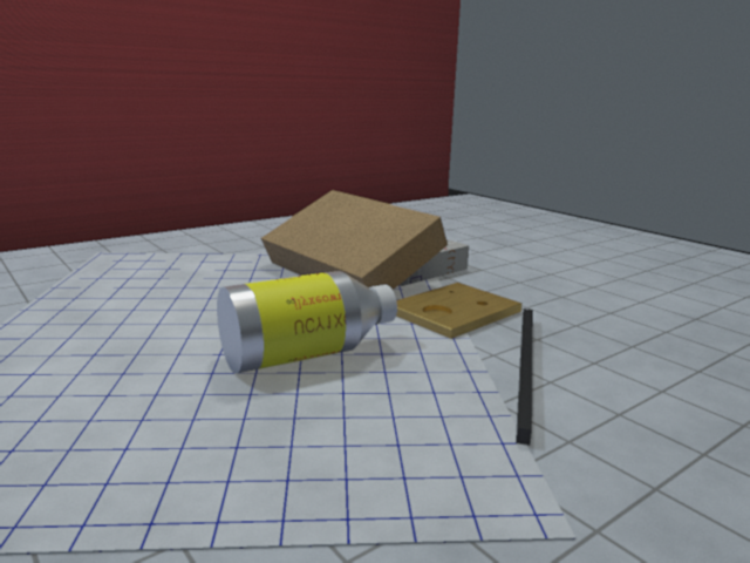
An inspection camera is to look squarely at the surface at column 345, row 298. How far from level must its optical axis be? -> 40 deg
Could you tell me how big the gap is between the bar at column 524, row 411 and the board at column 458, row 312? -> 0.012 m
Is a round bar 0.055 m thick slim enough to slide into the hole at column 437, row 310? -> no
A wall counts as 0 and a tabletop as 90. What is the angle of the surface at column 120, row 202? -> 0 deg
